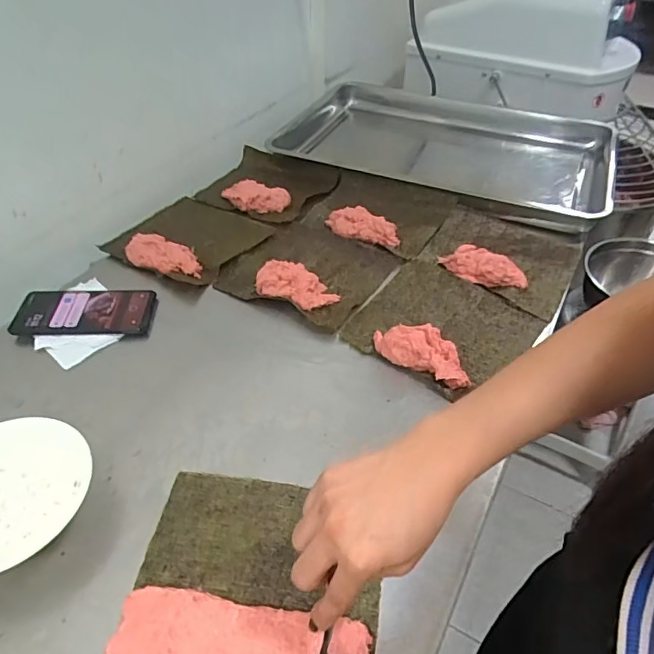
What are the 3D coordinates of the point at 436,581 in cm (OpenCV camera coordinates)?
(9.1, 21.0, 40.7)

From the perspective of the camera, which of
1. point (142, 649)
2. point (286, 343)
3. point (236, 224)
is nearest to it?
point (142, 649)

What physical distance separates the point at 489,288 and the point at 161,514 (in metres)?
0.482

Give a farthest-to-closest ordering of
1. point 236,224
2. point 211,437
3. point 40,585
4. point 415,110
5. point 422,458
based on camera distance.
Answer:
1. point 415,110
2. point 236,224
3. point 211,437
4. point 40,585
5. point 422,458

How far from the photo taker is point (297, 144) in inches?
41.50

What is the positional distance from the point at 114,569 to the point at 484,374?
1.371 feet

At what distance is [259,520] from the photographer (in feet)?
1.455

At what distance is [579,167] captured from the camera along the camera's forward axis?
94.5cm

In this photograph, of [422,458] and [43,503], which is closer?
[422,458]

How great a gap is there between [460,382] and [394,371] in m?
0.075

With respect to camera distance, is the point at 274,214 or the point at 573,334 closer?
the point at 573,334

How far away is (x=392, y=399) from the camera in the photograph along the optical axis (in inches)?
21.41

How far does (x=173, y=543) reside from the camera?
0.429 metres

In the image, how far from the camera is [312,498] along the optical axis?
331 mm

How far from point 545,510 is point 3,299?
125.8 centimetres

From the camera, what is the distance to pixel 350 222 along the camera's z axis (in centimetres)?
74.9

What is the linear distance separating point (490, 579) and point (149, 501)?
958mm

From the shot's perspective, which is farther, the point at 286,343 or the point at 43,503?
the point at 286,343

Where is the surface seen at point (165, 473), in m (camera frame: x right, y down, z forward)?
(-0.158, 0.143, 0.480)

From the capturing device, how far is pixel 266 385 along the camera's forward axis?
56.0 cm

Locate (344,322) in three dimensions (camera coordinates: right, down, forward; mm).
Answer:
(23, -5, 624)

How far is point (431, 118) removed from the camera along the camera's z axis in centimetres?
106.9

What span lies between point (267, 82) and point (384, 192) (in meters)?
0.465
